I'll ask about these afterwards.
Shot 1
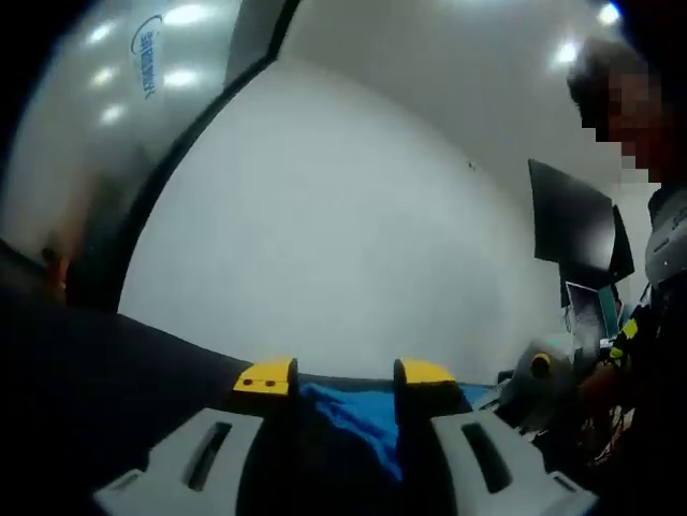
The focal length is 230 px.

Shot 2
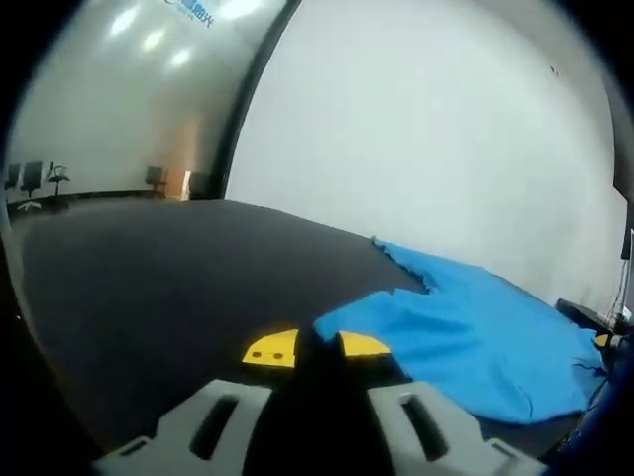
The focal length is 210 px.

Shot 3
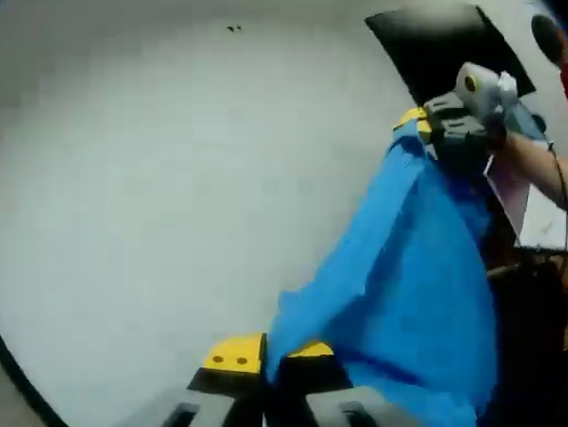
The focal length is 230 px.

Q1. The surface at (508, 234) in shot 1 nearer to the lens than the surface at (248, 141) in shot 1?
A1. no

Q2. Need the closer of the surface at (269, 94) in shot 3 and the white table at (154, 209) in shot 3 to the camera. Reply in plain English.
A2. For the surface at (269, 94) in shot 3 versus the white table at (154, 209) in shot 3, closer to the camera is the white table at (154, 209) in shot 3.

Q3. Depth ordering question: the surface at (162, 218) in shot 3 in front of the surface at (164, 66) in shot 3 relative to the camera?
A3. yes

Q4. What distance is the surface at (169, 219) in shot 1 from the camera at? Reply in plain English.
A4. Along the camera's viewing axis, the surface at (169, 219) in shot 1 is 0.574m out.

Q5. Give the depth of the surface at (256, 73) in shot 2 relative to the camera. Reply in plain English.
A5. The estimated depth of the surface at (256, 73) in shot 2 from the camera is 0.598m.

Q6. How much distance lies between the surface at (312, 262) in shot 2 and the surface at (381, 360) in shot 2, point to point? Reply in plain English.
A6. The segment joining the surface at (312, 262) in shot 2 and the surface at (381, 360) in shot 2 has a length of 0.197m.

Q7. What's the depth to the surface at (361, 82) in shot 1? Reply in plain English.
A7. The surface at (361, 82) in shot 1 lies at roughly 1.245m from the camera.

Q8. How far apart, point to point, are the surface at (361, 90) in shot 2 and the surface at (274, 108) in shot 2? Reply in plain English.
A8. The surface at (274, 108) in shot 2 lies at a distance from the surface at (361, 90) in shot 2 of about 0.316m.

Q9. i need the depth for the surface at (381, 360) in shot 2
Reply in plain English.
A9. Along the camera's viewing axis, the surface at (381, 360) in shot 2 is 0.080m out.

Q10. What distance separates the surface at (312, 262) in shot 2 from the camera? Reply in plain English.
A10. The camera is separated from the surface at (312, 262) in shot 2 by 0.272m.

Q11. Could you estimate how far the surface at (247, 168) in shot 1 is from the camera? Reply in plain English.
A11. From where the picture was taken, the surface at (247, 168) in shot 1 is about 0.751m away.

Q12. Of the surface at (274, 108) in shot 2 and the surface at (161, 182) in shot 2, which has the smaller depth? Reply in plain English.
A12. Comparing how far the surface at (274, 108) in shot 2 and the surface at (161, 182) in shot 2 are from the camera, the nearer is the surface at (161, 182) in shot 2.

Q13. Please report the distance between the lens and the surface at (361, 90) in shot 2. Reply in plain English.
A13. From the lens, the surface at (361, 90) in shot 2 is about 0.600m away.

